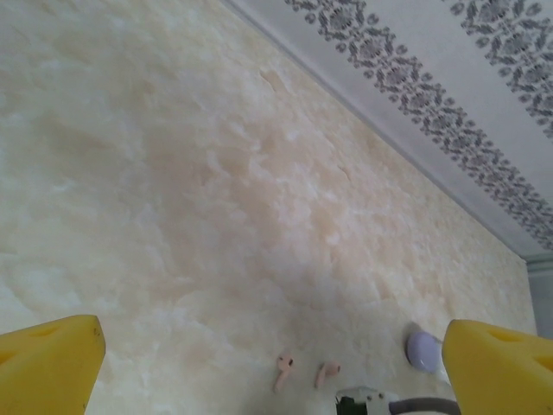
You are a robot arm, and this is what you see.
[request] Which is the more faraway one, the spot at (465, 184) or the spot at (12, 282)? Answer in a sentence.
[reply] Ranking the spot at (465, 184) and the spot at (12, 282) by depth, the farther comes out as the spot at (465, 184).
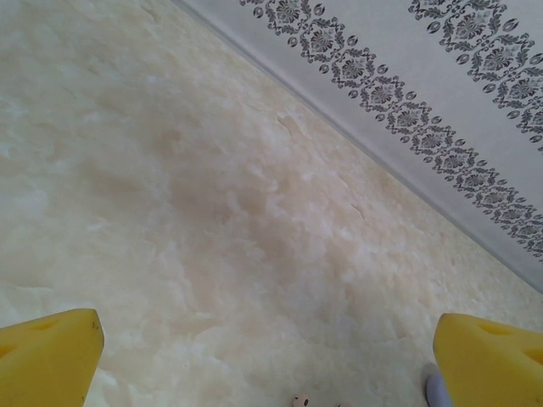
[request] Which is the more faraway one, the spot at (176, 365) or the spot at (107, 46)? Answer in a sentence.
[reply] Ranking the spot at (176, 365) and the spot at (107, 46) by depth, the farther comes out as the spot at (107, 46).
